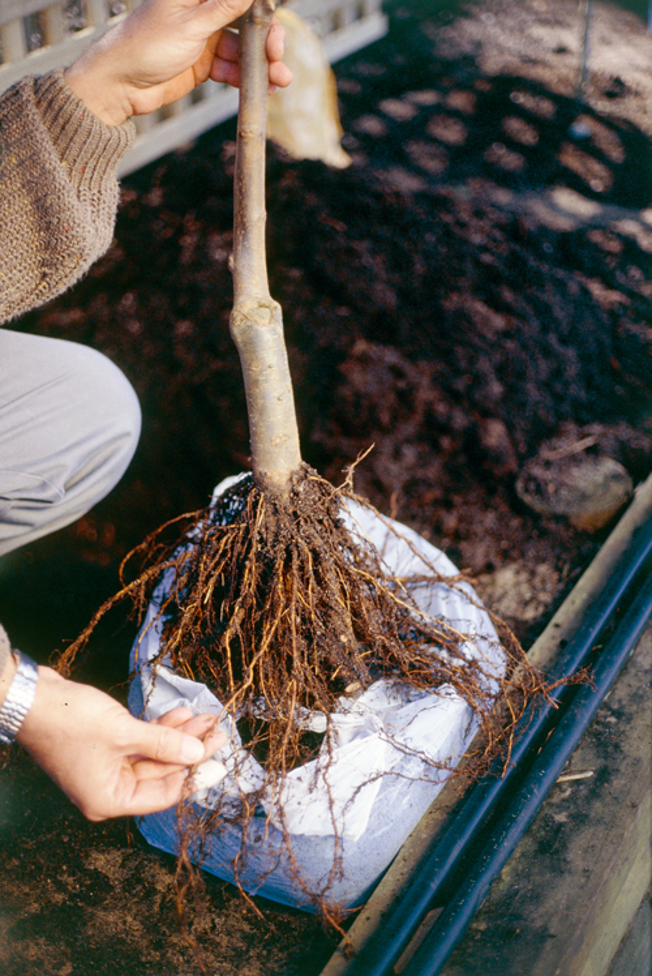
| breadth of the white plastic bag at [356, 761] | 31.0 centimeters |
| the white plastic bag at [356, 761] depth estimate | 71.7 centimeters |
